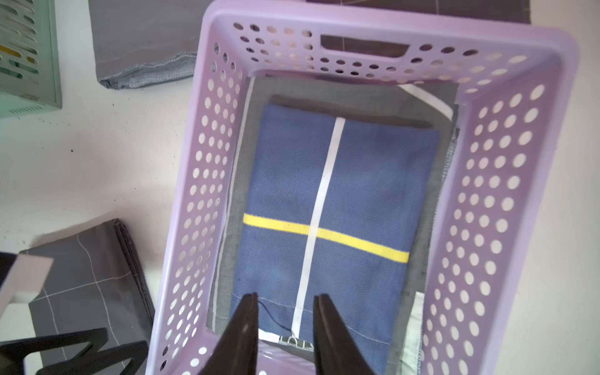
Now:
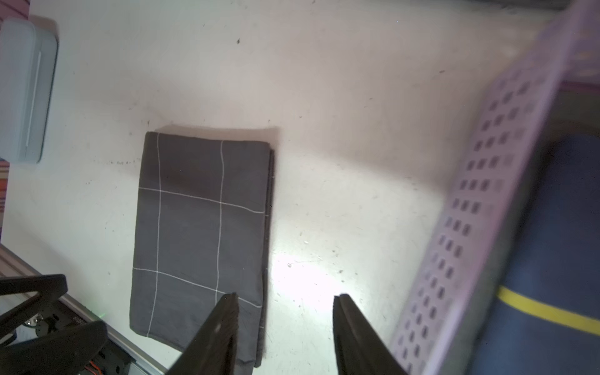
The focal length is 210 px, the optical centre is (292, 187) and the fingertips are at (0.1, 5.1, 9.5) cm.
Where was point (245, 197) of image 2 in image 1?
[111, 269]
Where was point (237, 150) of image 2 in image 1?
[89, 236]
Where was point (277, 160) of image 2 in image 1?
[129, 228]
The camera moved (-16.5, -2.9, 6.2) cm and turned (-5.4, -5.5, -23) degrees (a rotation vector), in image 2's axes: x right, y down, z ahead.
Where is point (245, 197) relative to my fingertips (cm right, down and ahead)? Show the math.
Match in image 1: (111, 269)
Lens distortion: small
With the camera's turn undone = (111, 269) rotated by (5.4, 5.5, 23) degrees = (134, 177)
Parallax in x = 134 - 245 = -111 px
Pixels from centre = 134 - 292 = -158 px
Depth = (focal length × move right - pixels from centre × move ahead) / parallax = (210 × (-16.5) - (-158) × 6.2) / (-111) = (-3465 - (-979.6)) / (-111) = -2485.4 / (-111) = 22.4 cm
Right of the camera = (x - centre x) × depth / focal length = (245 - 292) × 22.4 / 210 = -5.0 cm
Down from the camera = (y - centre y) × depth / focal length = (197 - 187) × 22.4 / 210 = 1.1 cm
Offset = (right, down, depth) - fingertips = (-5.0, 1.1, 22.4) - (0.1, 5.1, 9.5) = (-5.1, -4.0, 12.9) cm
Between the fingers? no
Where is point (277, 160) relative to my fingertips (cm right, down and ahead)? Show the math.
Match in image 1: (129, 228)
Lens distortion: small
With the camera's turn undone = (129, 228) rotated by (5.4, 5.5, 23) degrees = (160, 148)
Parallax in x = 160 - 277 = -117 px
Pixels from centre = 160 - 292 = -132 px
Depth = (focal length × move right - pixels from centre × move ahead) / parallax = (210 × (-16.5) - (-132) × 6.2) / (-117) = (-3465 - (-818.4)) / (-117) = -2646.6 / (-117) = 22.6 cm
Right of the camera ≈ -1.6 cm
Down from the camera ≈ -2.7 cm
Offset = (right, down, depth) - fingertips = (-1.6, -2.7, 22.6) - (0.1, 5.1, 9.5) = (-1.7, -7.8, 13.1) cm
Between the fingers? no
